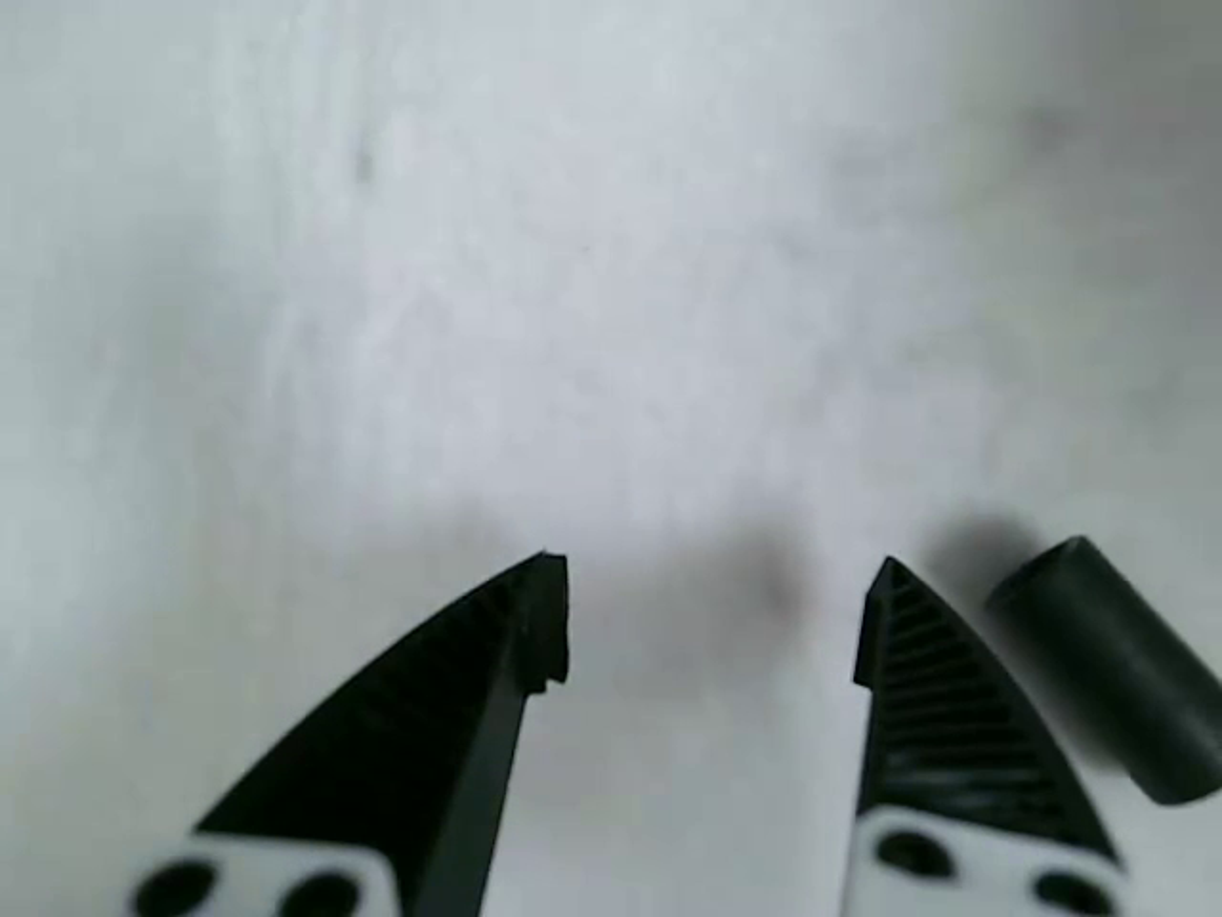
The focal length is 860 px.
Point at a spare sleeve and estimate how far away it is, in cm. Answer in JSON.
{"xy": [1119, 660], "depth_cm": 12.4}
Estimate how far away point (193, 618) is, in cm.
15.4
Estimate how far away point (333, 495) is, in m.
0.15
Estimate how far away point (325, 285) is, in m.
0.16
